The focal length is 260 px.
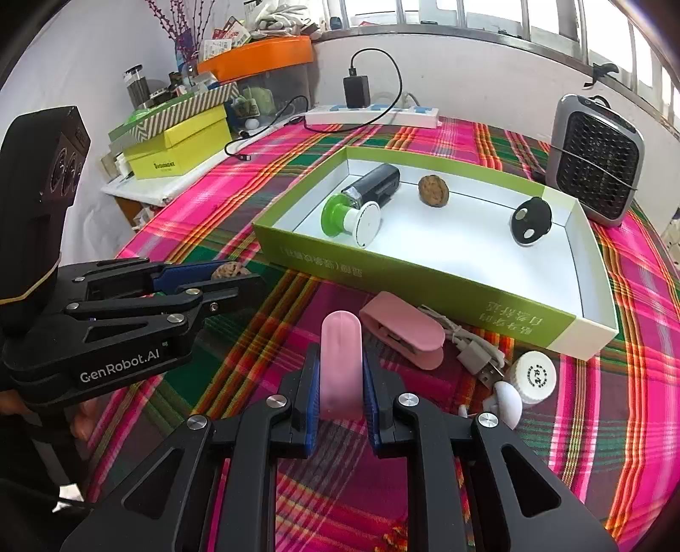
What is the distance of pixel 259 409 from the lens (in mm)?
73

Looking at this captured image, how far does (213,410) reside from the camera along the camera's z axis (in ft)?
0.41

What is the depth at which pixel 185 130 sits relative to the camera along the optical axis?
1.139ft

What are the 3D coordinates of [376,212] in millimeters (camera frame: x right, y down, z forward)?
(27, -50, 176)

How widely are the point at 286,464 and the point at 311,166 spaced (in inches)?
11.88

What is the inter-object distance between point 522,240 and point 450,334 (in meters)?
0.11

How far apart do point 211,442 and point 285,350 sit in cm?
8.4

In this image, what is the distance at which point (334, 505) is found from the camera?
0.285 feet

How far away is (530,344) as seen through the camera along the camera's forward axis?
122mm

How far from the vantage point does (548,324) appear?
0.337 ft

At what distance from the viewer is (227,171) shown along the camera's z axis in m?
0.34

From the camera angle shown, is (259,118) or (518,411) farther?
(259,118)

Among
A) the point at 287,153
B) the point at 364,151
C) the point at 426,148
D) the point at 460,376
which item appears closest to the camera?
the point at 460,376

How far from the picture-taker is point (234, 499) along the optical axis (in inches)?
1.57

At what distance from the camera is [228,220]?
24.6 cm

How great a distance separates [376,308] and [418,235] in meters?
0.09

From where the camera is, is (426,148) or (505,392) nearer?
(505,392)

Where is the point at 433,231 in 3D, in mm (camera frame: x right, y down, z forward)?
(74, -42, 191)

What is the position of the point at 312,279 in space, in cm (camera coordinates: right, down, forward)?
(-1.8, -0.4, 17.7)

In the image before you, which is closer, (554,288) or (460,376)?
(460,376)

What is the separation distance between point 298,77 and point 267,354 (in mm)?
638

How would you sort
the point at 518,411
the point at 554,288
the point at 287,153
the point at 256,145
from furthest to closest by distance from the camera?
the point at 256,145 > the point at 287,153 > the point at 554,288 > the point at 518,411

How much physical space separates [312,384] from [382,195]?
0.17 meters
